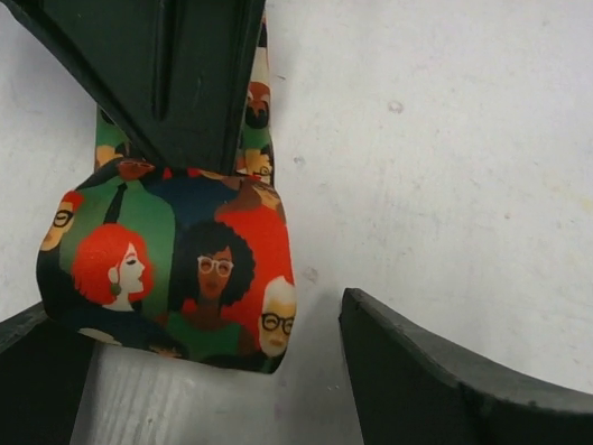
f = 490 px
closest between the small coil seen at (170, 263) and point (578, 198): small coil seen at (170, 263)
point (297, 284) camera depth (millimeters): 159
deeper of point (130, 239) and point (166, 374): point (166, 374)
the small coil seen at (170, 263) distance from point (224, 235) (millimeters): 12
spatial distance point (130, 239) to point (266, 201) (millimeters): 30
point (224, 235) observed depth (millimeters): 98
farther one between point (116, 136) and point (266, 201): point (116, 136)
